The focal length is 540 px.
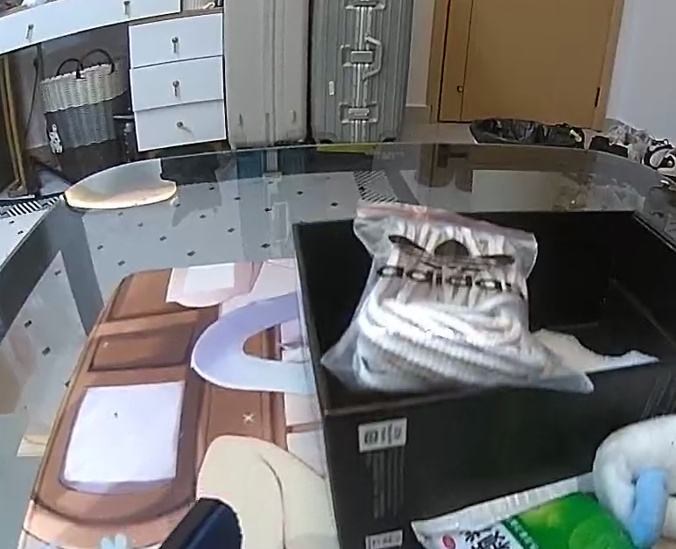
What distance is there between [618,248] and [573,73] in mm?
2478

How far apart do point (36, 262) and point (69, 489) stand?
10.00 inches

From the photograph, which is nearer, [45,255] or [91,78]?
[45,255]

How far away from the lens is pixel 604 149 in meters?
1.76

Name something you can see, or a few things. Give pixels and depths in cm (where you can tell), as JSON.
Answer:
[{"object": "black box", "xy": [506, 456], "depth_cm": 14.3}, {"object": "printed mat", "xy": [158, 528]}]

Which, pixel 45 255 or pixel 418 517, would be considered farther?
pixel 45 255

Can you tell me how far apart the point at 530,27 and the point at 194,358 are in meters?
2.45

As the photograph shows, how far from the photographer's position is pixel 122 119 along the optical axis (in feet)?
6.13

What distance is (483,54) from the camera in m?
2.26

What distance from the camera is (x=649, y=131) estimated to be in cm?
207.9

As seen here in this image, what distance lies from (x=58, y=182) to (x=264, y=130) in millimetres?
914

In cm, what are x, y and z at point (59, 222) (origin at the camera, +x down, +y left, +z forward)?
(-5.5, 26.5, 45.8)

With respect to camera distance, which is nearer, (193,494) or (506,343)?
(506,343)

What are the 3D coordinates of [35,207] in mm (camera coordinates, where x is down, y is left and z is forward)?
(-281, 1150, 1785)

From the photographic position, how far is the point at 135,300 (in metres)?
0.32

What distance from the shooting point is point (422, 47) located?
224.3 cm

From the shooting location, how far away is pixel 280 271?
34.2 centimetres

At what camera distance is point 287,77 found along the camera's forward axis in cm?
181.2
